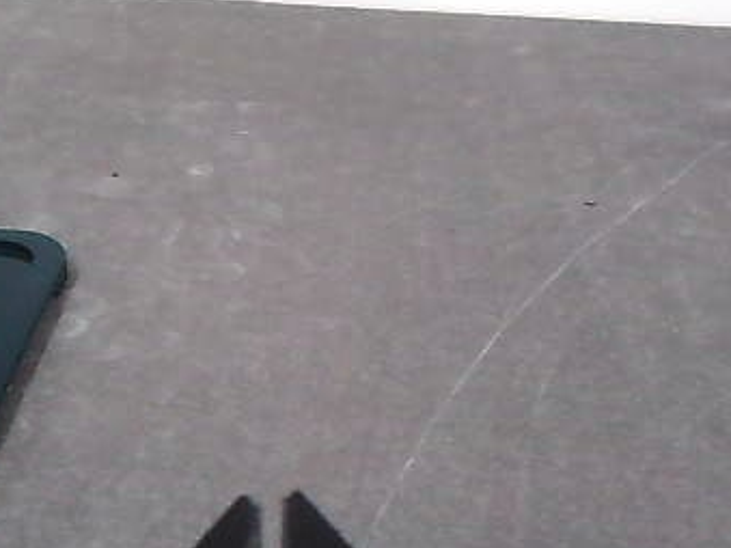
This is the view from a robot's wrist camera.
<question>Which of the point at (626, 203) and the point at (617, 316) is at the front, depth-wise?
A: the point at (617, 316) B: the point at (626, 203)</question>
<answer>A: the point at (617, 316)</answer>
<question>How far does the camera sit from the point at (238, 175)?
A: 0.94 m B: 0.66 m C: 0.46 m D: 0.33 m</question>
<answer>C: 0.46 m</answer>
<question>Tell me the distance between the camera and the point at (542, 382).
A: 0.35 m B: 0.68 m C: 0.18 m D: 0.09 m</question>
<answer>A: 0.35 m</answer>
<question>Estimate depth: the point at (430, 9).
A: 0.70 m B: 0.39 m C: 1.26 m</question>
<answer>A: 0.70 m</answer>
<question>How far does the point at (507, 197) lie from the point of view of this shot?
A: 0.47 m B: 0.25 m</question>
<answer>A: 0.47 m</answer>
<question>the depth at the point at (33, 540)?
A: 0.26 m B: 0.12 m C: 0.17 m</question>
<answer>A: 0.26 m</answer>
